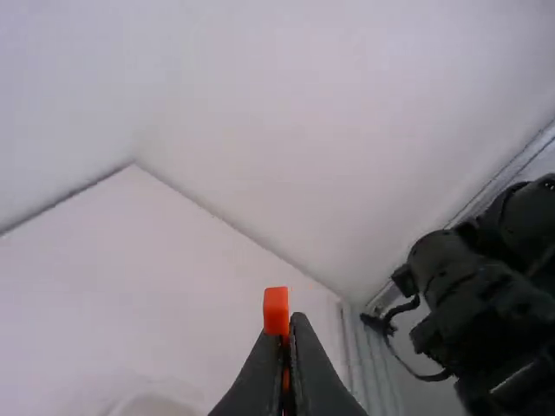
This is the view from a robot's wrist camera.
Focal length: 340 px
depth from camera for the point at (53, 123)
approximately 493 mm
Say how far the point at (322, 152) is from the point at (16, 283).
approximately 655 mm
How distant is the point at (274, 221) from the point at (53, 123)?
approximately 563 mm
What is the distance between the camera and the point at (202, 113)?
approximately 842 mm
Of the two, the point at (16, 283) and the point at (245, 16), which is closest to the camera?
the point at (16, 283)
